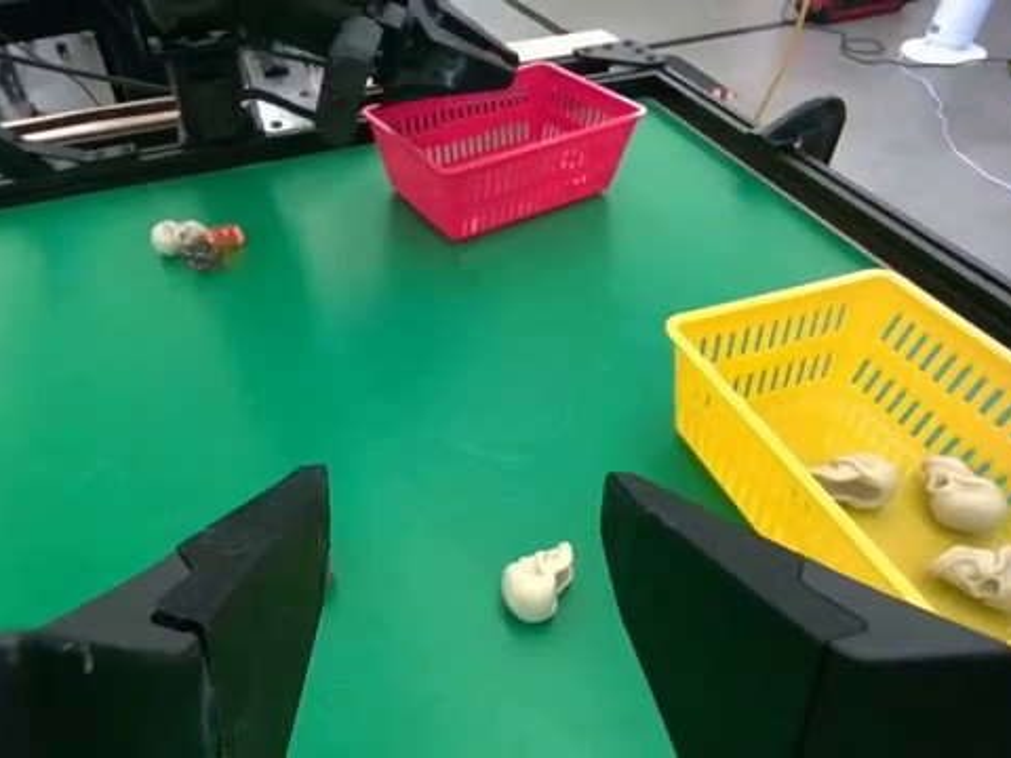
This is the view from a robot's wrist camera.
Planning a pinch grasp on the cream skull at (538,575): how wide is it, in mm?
26 millimeters
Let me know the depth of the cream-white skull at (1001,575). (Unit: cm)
23.0 centimeters
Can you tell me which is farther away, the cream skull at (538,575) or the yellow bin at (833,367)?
the yellow bin
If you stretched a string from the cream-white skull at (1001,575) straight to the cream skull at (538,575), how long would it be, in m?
0.155 meters
